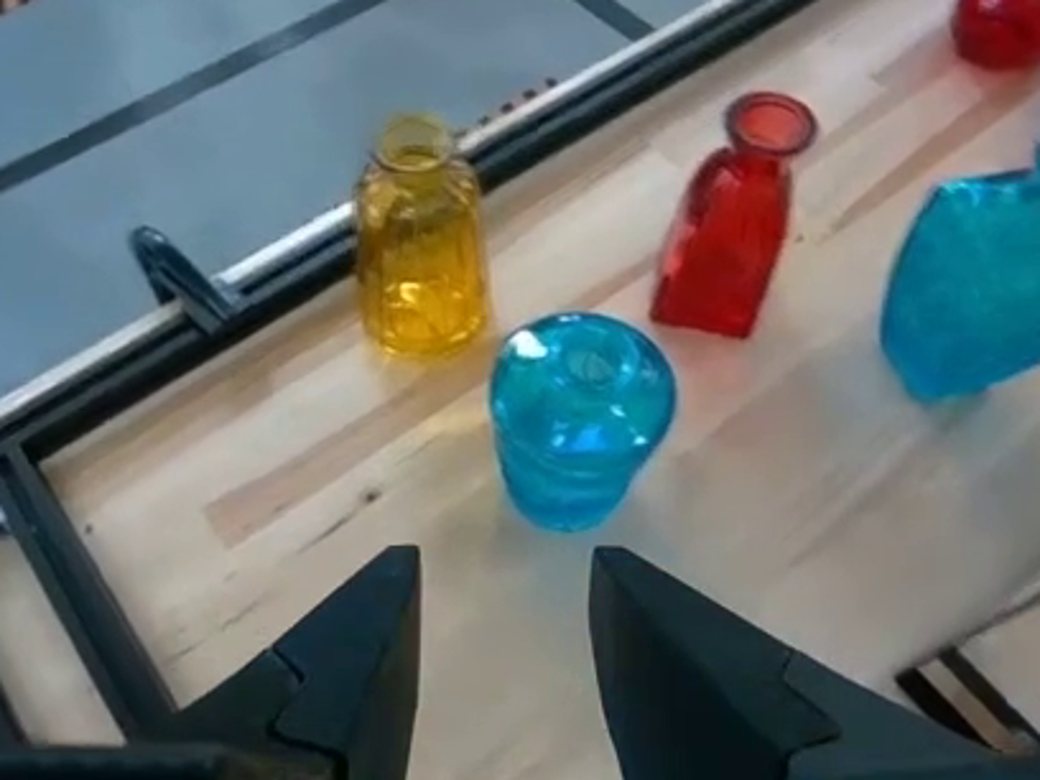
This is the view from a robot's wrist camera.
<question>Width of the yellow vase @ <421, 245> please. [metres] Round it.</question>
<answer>Probably around 0.05 m.</answer>
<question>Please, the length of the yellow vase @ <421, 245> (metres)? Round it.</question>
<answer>Probably 0.11 m.</answer>
